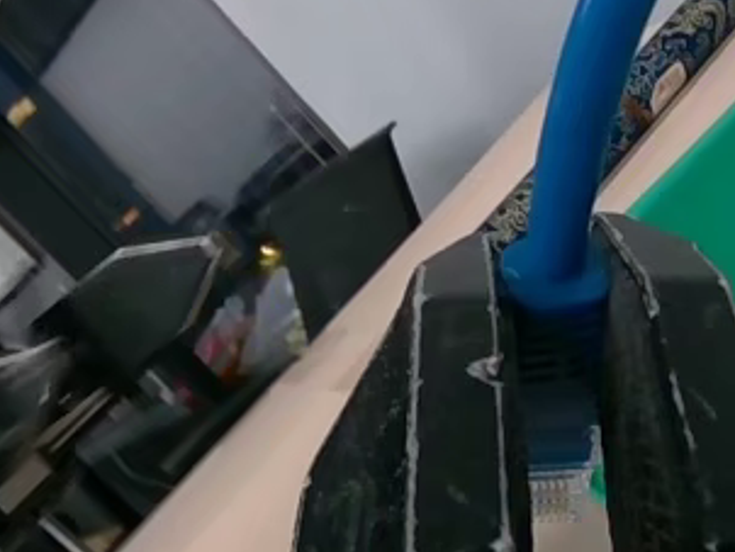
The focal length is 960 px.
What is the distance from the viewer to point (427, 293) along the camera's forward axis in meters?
0.080

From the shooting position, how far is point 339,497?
0.065m

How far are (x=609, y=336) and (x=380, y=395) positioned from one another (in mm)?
22

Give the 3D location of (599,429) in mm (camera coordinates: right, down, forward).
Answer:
(23, 15, 94)

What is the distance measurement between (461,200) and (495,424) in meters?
0.728

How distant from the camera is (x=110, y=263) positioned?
272 millimetres

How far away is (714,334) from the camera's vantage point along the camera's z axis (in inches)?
2.79

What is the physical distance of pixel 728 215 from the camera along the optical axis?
0.286 meters

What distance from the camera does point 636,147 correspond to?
0.596m

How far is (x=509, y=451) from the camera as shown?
63 millimetres

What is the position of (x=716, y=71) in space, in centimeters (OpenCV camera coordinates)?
(22.6, -13.1, 59.3)

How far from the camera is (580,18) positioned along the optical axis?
6.9 centimetres

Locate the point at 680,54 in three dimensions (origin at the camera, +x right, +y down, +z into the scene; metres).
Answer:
(0.207, -0.146, 0.610)

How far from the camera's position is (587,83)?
7.1cm
